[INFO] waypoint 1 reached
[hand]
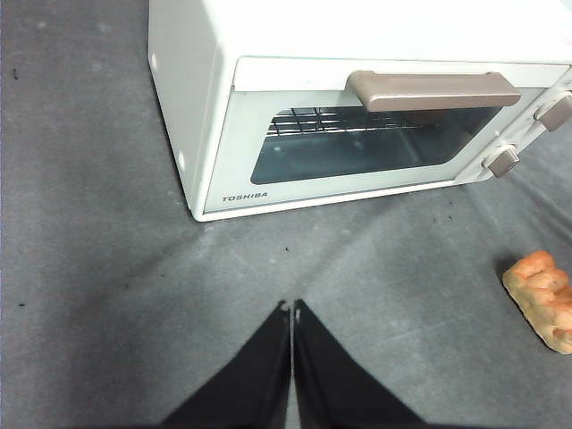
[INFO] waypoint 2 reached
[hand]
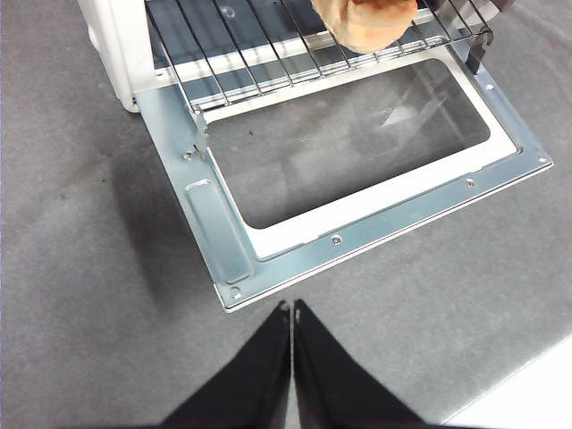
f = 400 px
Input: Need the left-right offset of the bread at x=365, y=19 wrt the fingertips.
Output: 4.7 cm right, roughly.
